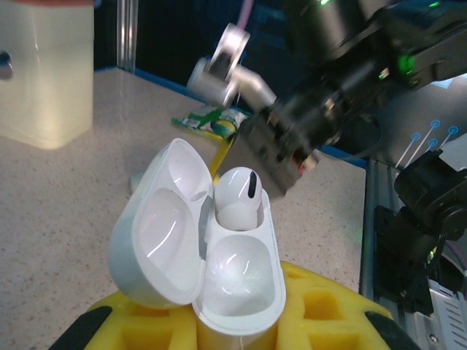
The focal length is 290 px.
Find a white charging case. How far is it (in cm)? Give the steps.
Position in the image: (174, 258)
Endpoints: (128, 203), (285, 293)
Size in pixels = √((285 − 128)² + (293 − 203)²) = 181 px
Actual size ≈ 3.9 cm
Depth = focal length × actual size / size in pixels = 290 × 3.9 / 181 = 6.2 cm
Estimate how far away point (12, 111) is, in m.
0.397
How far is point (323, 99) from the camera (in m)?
0.237
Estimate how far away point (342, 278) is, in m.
0.360
